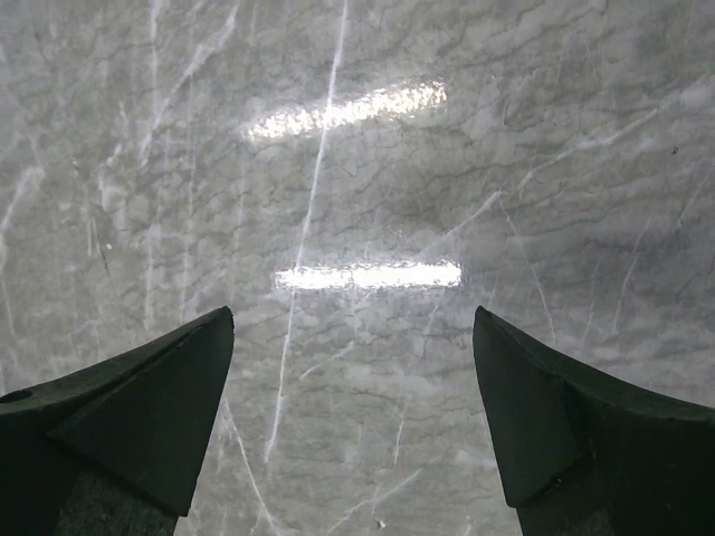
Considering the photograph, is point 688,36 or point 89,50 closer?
point 688,36

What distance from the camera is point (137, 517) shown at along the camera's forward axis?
0.088m

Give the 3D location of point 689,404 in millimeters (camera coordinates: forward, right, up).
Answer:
(72, 54, -23)

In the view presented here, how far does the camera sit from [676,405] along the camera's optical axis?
7.0 centimetres

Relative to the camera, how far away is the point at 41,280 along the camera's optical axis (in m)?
0.326

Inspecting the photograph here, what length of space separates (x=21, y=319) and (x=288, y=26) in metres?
0.328

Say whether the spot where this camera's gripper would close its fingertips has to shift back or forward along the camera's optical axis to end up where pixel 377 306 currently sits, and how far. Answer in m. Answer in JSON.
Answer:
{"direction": "forward", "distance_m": 0.071}

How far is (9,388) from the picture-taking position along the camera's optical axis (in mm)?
393

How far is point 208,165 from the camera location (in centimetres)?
23.6

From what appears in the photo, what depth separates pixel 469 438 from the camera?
8.72 inches

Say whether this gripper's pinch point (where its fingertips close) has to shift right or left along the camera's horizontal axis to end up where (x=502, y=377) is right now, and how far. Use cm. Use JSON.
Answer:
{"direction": "right", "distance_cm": 4.1}

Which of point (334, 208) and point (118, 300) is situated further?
point (118, 300)

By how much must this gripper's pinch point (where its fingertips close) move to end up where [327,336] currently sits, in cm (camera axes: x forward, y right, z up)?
(8.8, -1.6, -2.0)

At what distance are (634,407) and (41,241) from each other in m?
0.370

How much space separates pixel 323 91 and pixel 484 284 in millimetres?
114

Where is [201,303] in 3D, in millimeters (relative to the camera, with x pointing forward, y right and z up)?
(268, -101, -23)

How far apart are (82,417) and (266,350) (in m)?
0.189

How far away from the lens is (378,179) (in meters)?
0.201

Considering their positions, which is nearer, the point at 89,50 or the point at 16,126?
the point at 89,50

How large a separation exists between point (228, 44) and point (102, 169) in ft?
0.398

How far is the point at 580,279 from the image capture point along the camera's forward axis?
0.589 ft

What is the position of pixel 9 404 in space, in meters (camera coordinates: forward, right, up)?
(0.069, -0.057, -0.022)

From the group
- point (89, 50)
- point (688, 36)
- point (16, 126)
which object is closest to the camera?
point (688, 36)

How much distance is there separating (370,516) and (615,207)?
0.221 meters

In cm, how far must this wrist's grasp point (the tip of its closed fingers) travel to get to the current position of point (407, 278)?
6.6

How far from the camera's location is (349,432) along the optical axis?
0.252m

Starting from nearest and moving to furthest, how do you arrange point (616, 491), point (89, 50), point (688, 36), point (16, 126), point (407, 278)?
point (616, 491), point (688, 36), point (407, 278), point (89, 50), point (16, 126)
